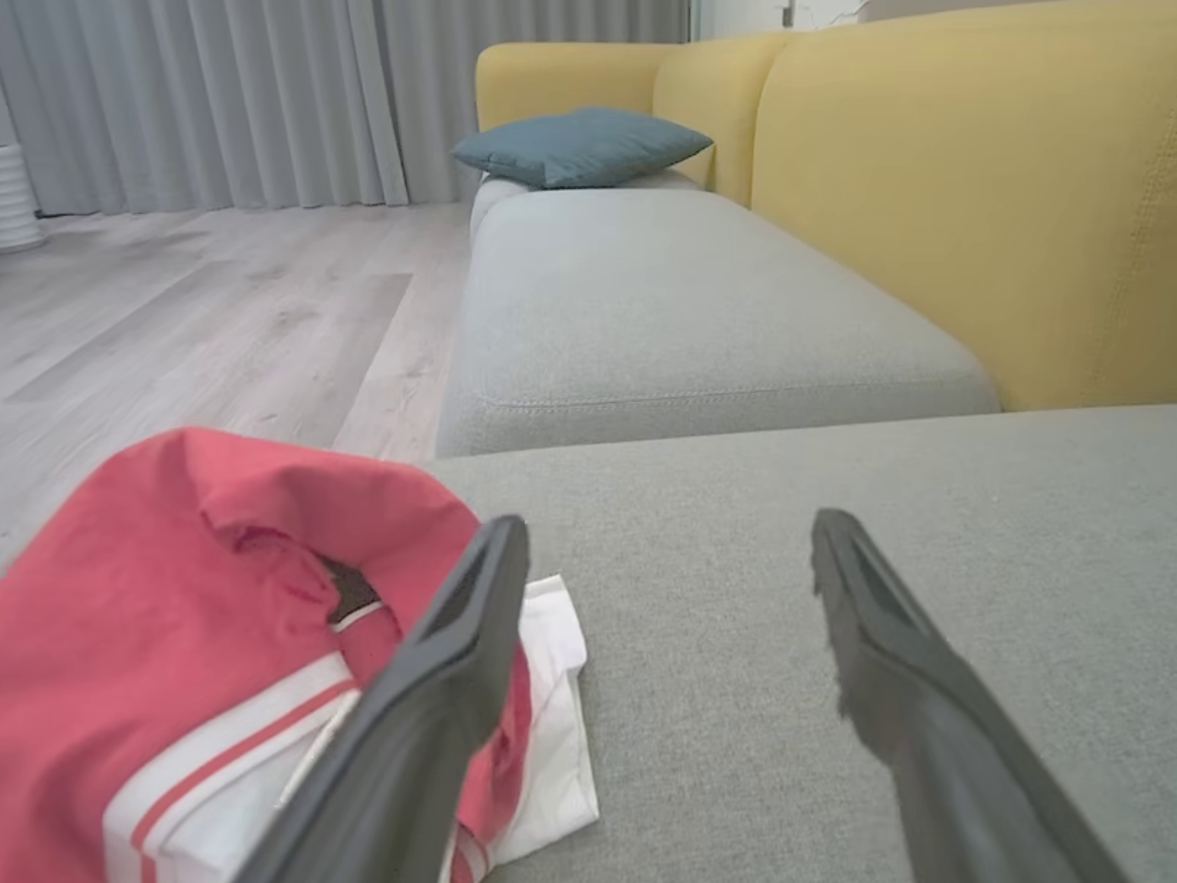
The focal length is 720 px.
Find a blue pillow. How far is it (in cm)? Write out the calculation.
Location: (597, 145)
Edge pixels: (455, 154), (711, 142)
Size in pixels = √((711 − 455)² + (154 − 142)²) = 256 px
Real size ≈ 63.3 cm
Distance = focal length × real size ÷ size in pixels = 720 × 63.3 ÷ 256 = 178.0 cm
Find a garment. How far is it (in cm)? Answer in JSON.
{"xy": [101, 725], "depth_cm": 17.4}
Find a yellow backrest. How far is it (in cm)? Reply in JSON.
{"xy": [1098, 172], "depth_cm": 62.8}
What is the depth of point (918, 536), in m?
0.37
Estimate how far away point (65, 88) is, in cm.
296.5
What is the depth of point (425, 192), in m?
3.44
